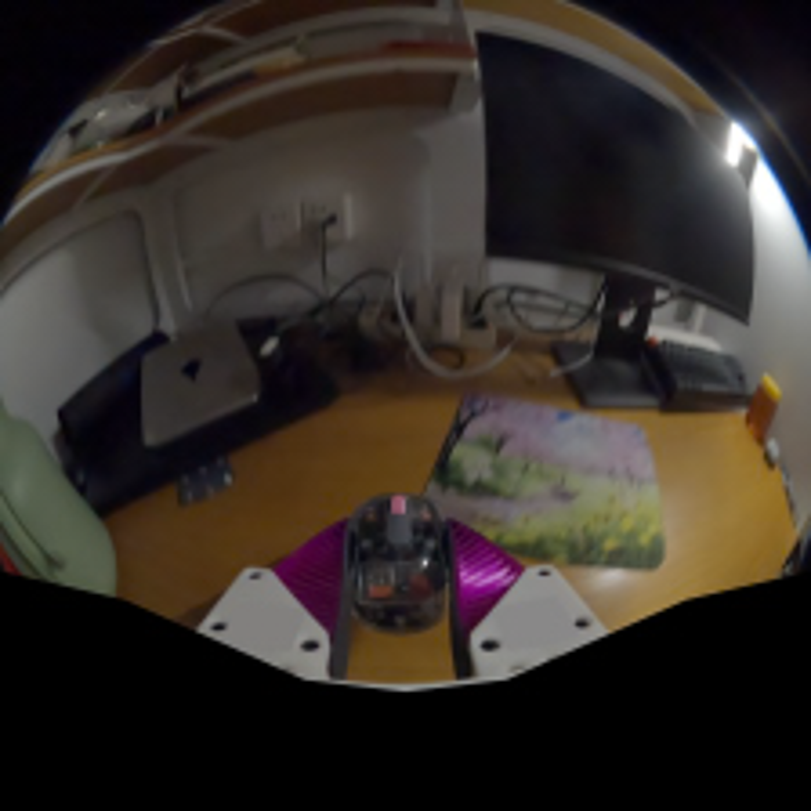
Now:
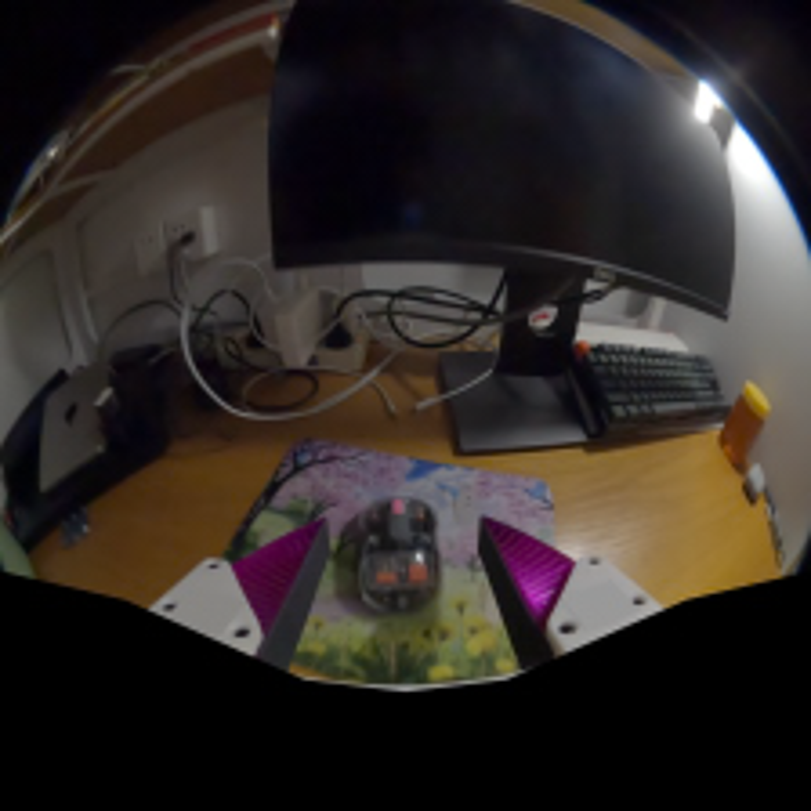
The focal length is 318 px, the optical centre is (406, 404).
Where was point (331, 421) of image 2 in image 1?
[486, 382]
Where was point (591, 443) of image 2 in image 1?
[663, 408]
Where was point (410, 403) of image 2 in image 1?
[542, 372]
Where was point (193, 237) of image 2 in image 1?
[336, 219]
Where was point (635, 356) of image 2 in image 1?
[686, 351]
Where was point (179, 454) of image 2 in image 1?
[349, 404]
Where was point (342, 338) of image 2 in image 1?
[482, 322]
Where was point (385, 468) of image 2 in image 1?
[540, 414]
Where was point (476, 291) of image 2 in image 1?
[568, 293]
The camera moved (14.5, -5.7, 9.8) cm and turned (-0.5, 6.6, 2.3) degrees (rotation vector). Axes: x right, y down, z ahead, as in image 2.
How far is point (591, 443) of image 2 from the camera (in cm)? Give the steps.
Same point in image 1: (663, 408)
Lens distortion: too large to triangulate
Depth ~ 32.1 cm
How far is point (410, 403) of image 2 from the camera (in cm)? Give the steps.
Same point in image 1: (542, 372)
Lens distortion: too large to triangulate
Depth ~ 37.7 cm
